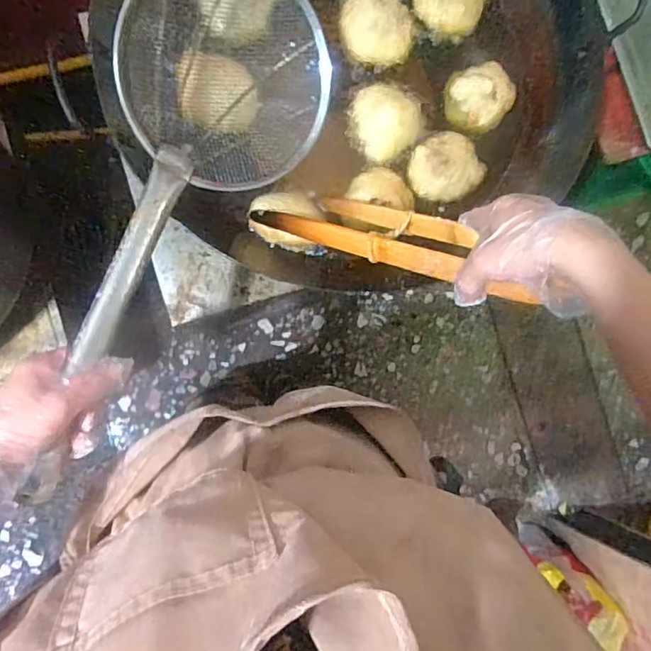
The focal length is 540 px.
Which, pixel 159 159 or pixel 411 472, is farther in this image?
pixel 159 159

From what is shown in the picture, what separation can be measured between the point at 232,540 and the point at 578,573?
128.5cm

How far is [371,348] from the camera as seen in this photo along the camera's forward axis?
1.422m

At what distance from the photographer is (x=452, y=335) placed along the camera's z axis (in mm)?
1437

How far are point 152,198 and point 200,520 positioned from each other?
33.1 centimetres

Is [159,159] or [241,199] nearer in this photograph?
[159,159]

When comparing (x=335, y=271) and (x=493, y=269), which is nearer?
(x=493, y=269)

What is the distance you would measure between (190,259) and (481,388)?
3.223ft

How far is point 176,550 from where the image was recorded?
0.821 feet

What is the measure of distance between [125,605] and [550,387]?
1.411 meters

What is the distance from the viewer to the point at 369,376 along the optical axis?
142.2cm

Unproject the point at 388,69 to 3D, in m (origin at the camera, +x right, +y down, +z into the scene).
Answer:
(0.076, -0.307, 0.651)

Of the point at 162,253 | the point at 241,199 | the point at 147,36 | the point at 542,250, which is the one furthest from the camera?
the point at 162,253

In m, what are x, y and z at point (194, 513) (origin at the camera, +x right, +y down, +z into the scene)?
(-0.067, 0.096, 0.278)

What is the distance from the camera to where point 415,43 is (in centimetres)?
65.4

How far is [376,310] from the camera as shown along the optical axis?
142.0 cm

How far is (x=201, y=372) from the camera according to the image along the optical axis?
135.5cm

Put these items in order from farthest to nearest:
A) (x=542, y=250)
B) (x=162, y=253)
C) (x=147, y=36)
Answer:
1. (x=162, y=253)
2. (x=147, y=36)
3. (x=542, y=250)

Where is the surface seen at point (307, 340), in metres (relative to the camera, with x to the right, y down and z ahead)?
(-0.047, 0.037, 1.398)

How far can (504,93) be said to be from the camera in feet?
2.106

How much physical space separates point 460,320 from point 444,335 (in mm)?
58

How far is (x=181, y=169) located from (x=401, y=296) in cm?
95.8

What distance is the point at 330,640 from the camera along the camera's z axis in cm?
20.9
